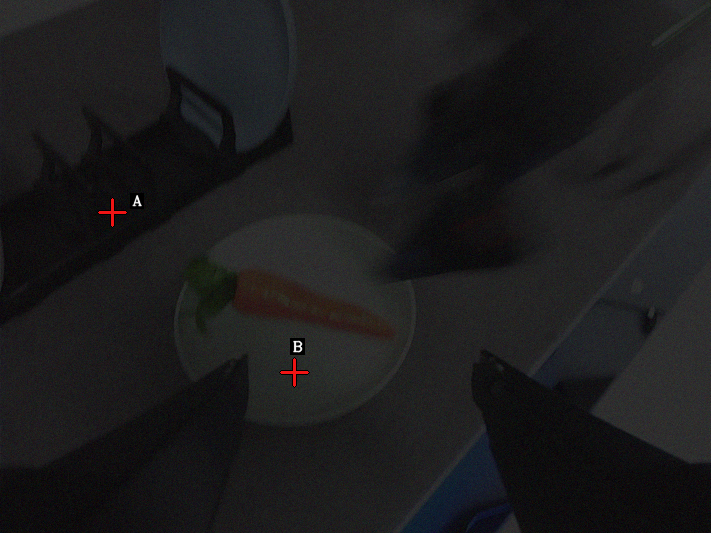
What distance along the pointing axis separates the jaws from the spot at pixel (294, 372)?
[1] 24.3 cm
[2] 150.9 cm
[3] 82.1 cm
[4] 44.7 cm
[1]
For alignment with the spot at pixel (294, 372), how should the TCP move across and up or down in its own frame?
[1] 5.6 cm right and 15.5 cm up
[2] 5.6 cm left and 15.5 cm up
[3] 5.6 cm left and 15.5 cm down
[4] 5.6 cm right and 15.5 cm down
[3]
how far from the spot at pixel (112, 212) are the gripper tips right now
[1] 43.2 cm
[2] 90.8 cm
[1]
